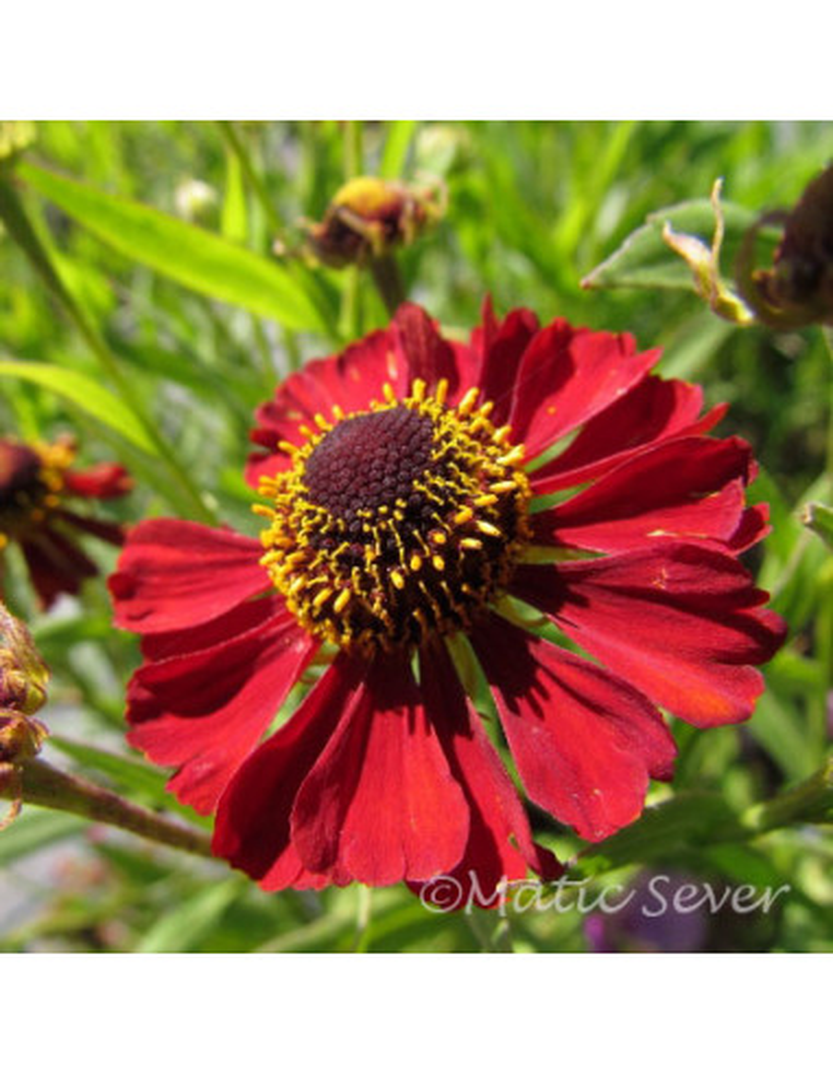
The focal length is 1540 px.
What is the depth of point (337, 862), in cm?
10.9
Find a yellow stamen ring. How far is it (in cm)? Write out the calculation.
Position in the image: (396, 519)
Edge pixels: (287, 604), (510, 431)
Size in pixels = sqrt((510 - 287)^2 + (604 - 431)^2) = 282 px
True size ≈ 2.2 cm
Depth = focal length * true size / size in pixels = 1540 * 2.2 / 282 = 12.0 cm
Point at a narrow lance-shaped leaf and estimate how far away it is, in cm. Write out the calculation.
Position in the image: (182, 250)
Edge pixels: (18, 171), (324, 326)
Size in pixels = sqrt((324 - 18)^2 + (326 - 171)^2) = 343 px
True size ≈ 3.5 cm
Depth = focal length * true size / size in pixels = 1540 * 3.5 / 343 = 15.7 cm
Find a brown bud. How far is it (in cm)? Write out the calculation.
Position in the image: (372, 221)
Edge pixels: (311, 243), (438, 195)
Size in pixels = sqrt((438 - 311)^2 + (243 - 195)^2) = 136 px
True size ≈ 1.3 cm
Depth = focal length * true size / size in pixels = 1540 * 1.3 / 136 = 14.7 cm
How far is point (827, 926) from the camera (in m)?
0.159
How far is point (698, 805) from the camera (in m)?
0.125
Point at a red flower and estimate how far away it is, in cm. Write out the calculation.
Position in the image: (433, 582)
Edge pixels: (158, 759), (742, 445)
Size in pixels = sqrt((742 - 158)^2 + (759 - 445)^2) = 663 px
True size ≈ 5.1 cm
Depth = focal length * true size / size in pixels = 1540 * 5.1 / 663 = 11.8 cm
